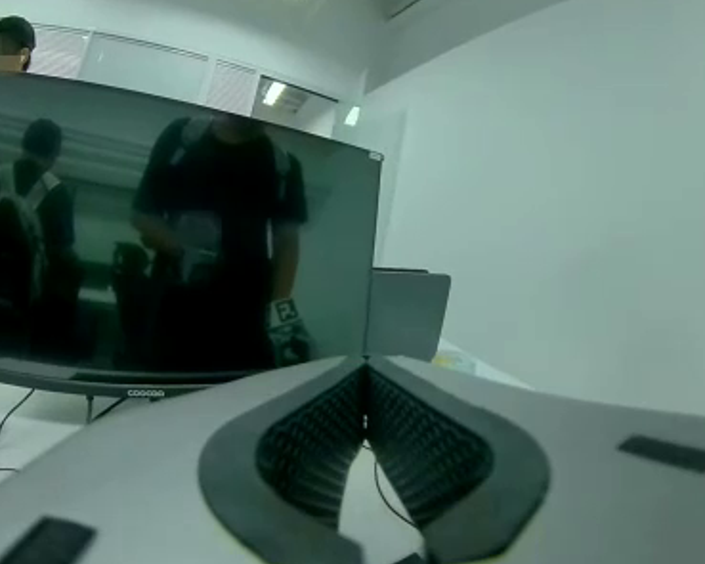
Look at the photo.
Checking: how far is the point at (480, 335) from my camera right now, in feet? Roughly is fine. Approximately 5 feet.
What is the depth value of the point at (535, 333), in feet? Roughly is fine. It's about 4 feet away.
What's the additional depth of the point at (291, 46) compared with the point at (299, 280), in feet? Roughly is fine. Depth difference is 6 feet.
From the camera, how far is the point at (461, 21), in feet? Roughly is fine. 5 feet, roughly.
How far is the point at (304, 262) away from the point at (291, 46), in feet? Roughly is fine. roughly 9 feet
